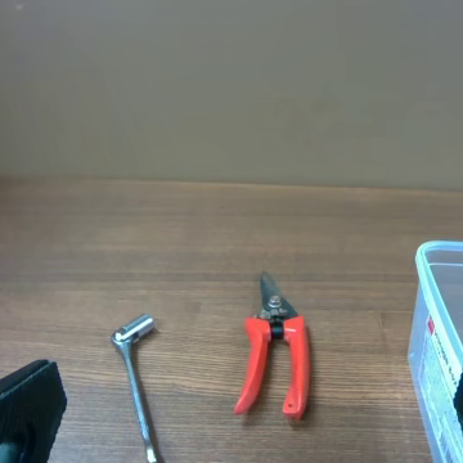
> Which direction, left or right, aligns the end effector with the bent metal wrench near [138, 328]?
left
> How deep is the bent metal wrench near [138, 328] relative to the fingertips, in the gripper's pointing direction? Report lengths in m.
0.200 meters
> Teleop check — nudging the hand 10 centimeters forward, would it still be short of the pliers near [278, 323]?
yep
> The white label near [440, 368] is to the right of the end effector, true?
yep
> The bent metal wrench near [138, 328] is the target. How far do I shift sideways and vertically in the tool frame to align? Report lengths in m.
left 0.101 meters, then down 0.148 meters
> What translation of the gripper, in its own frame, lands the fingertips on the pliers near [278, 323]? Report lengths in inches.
right 0.5 inches, then down 5.8 inches, then forward 8.2 inches
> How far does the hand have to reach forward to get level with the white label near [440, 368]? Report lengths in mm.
101 millimeters
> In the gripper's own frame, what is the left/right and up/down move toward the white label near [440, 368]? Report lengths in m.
right 0.098 meters, then down 0.094 meters
